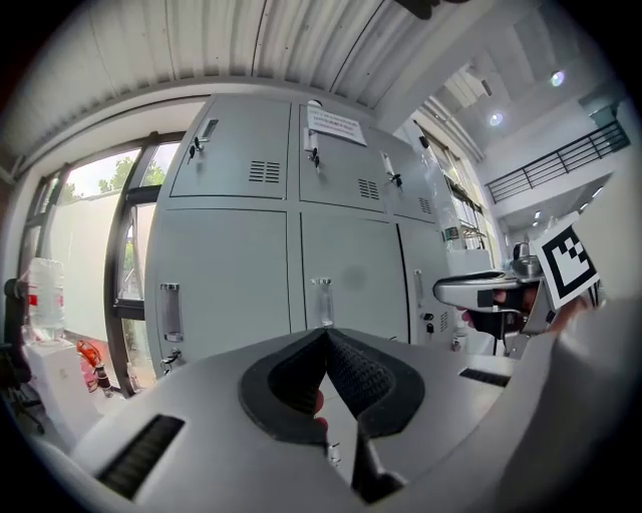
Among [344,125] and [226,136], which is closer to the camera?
[226,136]

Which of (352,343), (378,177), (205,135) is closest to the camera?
(352,343)

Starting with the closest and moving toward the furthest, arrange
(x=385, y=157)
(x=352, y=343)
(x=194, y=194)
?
(x=352, y=343)
(x=194, y=194)
(x=385, y=157)

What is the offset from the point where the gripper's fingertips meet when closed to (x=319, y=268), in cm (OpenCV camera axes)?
(-1.4, -2.8, 20.1)

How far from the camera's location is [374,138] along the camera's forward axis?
19.27 inches

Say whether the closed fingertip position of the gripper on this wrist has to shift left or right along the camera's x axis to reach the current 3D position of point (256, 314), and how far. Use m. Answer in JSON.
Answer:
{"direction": "left", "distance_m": 0.128}

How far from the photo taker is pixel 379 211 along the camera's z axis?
408 millimetres

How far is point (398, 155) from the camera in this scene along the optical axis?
525 mm

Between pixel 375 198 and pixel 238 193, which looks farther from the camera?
pixel 375 198

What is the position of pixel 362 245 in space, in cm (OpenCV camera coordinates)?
(9.8, -2.4, 36.1)

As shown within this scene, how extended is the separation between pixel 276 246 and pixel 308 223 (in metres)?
0.086

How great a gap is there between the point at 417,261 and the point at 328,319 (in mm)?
335

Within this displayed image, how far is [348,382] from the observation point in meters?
0.075

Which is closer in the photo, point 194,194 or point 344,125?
point 194,194

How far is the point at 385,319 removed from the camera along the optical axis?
0.346 m

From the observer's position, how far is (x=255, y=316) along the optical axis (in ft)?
0.823

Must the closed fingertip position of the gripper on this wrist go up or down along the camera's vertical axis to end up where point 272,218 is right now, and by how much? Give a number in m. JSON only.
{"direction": "up", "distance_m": 0.129}

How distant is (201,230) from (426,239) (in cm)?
64.1

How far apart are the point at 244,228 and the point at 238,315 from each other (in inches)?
6.37

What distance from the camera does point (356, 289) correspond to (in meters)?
0.332

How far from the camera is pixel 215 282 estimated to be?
0.236 metres

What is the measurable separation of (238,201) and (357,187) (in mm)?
305

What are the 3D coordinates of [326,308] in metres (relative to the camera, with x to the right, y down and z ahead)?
(0.009, 0.107, 0.299)

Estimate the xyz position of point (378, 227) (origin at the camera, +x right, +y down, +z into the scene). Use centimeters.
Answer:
(15.3, -7.6, 39.2)

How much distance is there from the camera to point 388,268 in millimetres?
378

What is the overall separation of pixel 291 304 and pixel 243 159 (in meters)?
0.340

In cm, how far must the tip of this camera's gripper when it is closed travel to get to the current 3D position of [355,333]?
2.0
